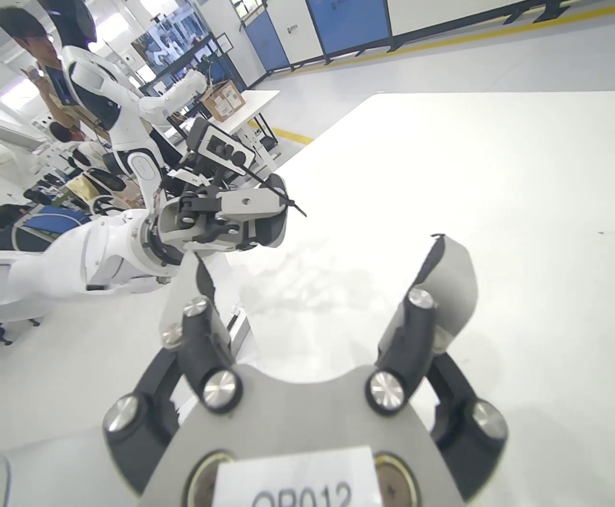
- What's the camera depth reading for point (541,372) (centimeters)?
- 17.1 centimetres
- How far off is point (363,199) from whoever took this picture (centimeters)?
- 38.5 centimetres
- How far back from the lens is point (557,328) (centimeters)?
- 18.2 centimetres
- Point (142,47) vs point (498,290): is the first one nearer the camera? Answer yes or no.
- no
